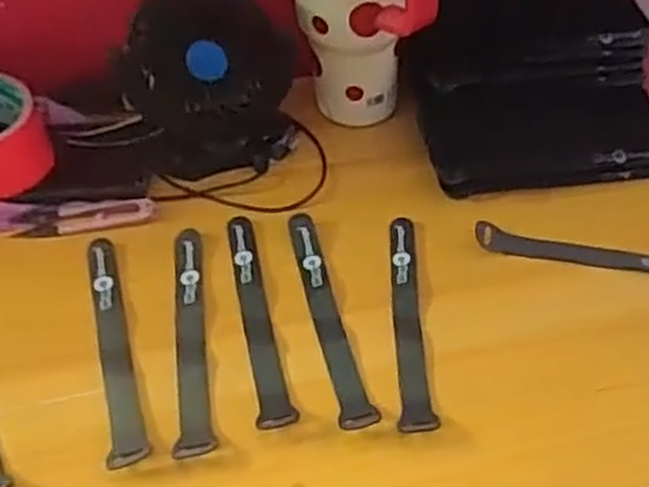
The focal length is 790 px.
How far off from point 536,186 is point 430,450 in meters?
0.265

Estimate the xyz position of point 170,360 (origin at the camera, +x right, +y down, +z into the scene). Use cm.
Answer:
(-10.1, 8.1, 55.9)

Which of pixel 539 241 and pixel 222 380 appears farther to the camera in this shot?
pixel 539 241

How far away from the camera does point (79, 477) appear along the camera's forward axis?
50.4cm

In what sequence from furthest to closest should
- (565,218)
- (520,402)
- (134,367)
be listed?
1. (565,218)
2. (134,367)
3. (520,402)

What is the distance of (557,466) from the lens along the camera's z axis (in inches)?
18.70

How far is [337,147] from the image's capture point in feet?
2.265

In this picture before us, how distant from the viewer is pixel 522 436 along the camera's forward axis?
488 millimetres

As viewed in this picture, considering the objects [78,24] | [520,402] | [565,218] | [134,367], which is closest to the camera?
[520,402]

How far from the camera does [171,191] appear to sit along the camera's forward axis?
0.666 meters

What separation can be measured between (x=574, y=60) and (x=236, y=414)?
1.334 feet

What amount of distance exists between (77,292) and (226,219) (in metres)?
0.117

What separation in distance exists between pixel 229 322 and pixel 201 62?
189 mm

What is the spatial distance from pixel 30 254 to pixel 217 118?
0.173 m

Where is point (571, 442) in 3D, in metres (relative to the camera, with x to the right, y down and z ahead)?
(0.159, 0.129, 0.483)

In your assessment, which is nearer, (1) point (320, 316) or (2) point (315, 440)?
(2) point (315, 440)

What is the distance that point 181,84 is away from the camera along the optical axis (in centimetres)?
66.4

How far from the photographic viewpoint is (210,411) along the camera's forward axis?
1.729ft

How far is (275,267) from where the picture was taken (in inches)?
23.86

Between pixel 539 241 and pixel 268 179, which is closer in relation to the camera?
pixel 539 241

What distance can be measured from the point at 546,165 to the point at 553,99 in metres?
0.058

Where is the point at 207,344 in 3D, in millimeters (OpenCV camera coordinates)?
(-78, 72, 566)

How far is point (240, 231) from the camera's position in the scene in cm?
63.0
